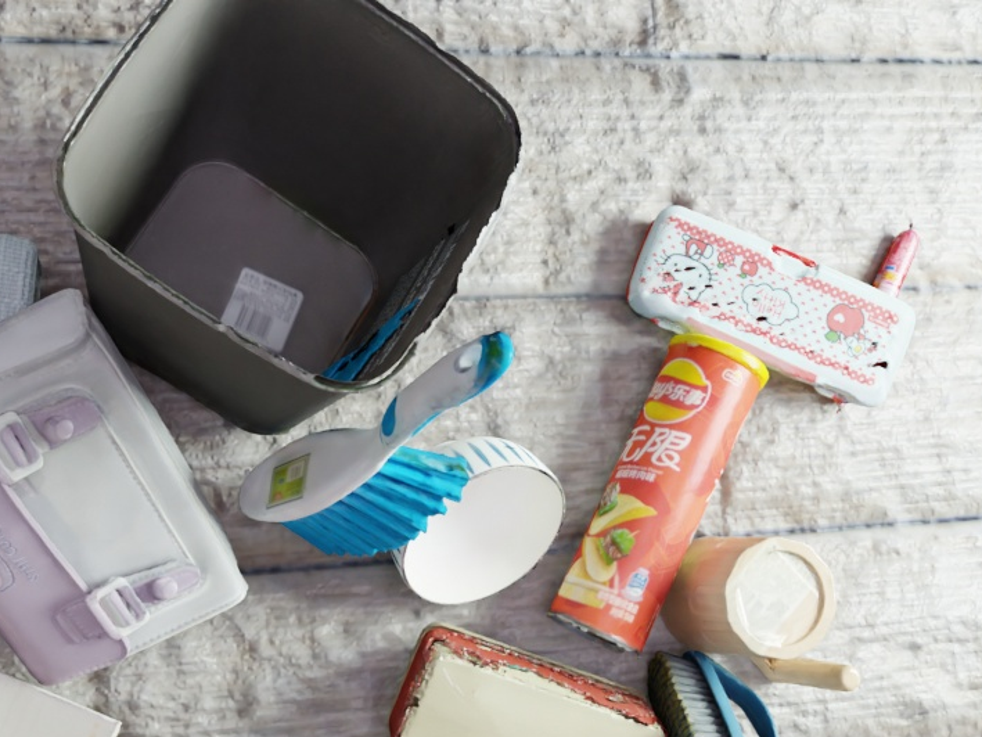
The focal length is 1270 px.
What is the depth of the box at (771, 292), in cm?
88.8
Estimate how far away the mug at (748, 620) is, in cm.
85.8
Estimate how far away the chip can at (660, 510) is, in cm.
86.1
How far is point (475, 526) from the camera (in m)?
0.788
